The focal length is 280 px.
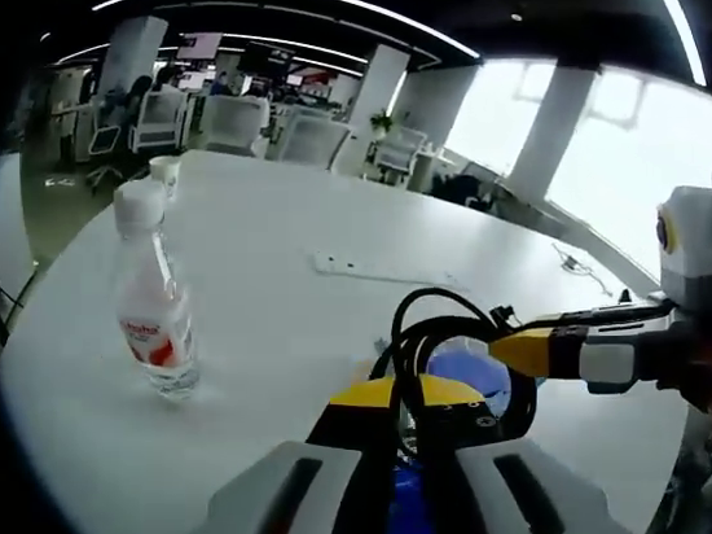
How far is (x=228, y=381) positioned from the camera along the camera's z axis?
221mm

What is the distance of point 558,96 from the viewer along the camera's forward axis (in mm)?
1995

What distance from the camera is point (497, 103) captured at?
2984 millimetres

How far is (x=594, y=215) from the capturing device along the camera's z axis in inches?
67.20

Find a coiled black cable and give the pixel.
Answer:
[456,345]

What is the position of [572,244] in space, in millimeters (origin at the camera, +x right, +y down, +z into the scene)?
(1901, -197, 1869)

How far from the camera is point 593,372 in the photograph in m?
0.087

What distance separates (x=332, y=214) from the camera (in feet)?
1.982

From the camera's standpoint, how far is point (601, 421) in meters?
0.242

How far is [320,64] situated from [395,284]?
6.035 metres

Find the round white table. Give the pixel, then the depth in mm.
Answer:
[281, 316], 312 mm

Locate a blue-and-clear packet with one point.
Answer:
(469,376)

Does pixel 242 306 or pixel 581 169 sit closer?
pixel 242 306

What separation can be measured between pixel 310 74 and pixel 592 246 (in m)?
5.798

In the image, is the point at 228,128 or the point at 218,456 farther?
the point at 228,128

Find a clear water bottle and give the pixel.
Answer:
[152, 316]

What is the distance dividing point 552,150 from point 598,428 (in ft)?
9.660

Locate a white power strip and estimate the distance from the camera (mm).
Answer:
(359, 266), 452 mm

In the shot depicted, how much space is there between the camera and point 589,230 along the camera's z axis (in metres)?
1.716

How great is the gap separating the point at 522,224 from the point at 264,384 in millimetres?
2547

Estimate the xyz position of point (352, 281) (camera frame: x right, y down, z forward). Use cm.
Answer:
(-0.5, 2.2, 41.1)

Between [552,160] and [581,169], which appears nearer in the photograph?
[581,169]

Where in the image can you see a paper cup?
(166,171)
